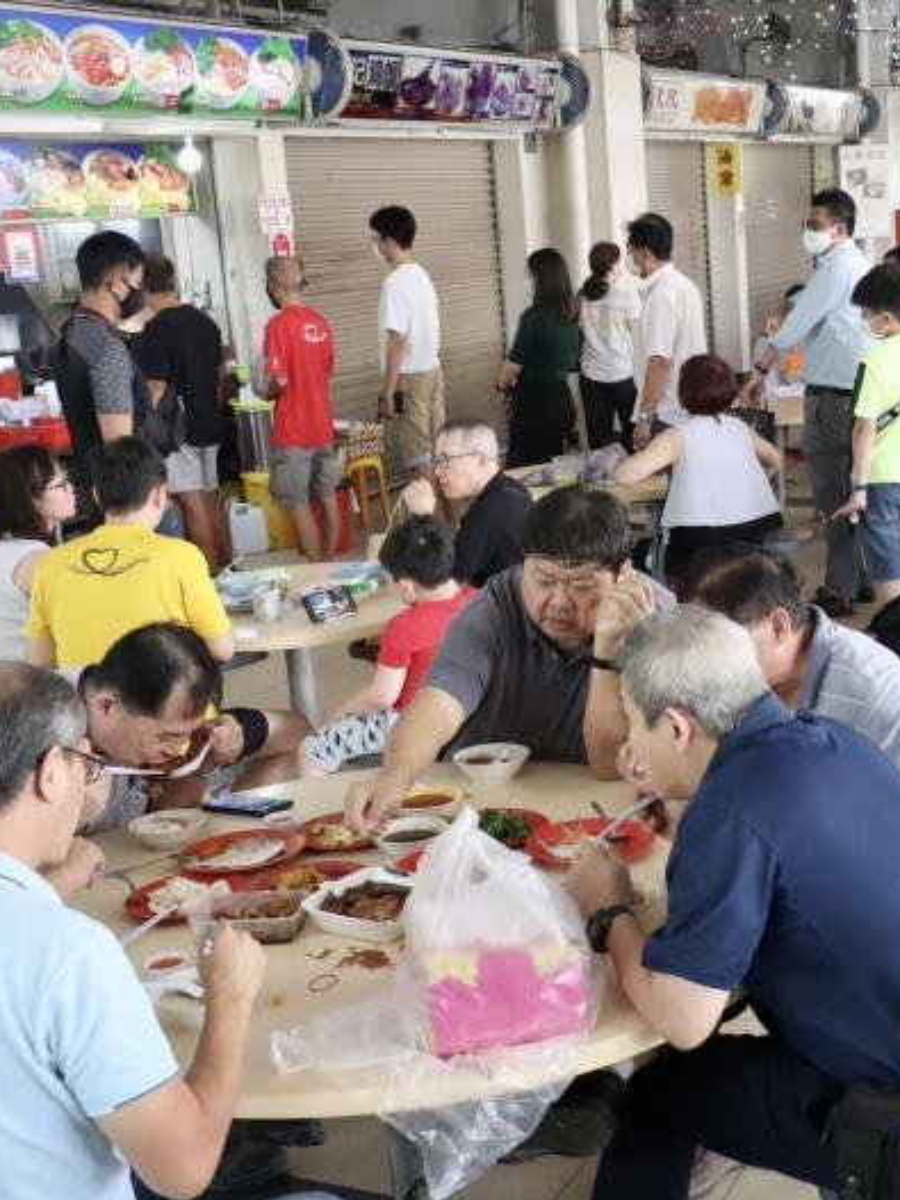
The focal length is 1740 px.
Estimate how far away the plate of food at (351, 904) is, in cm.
271.3
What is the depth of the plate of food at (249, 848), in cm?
302.3
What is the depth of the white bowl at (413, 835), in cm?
305.9
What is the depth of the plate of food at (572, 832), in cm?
294.9
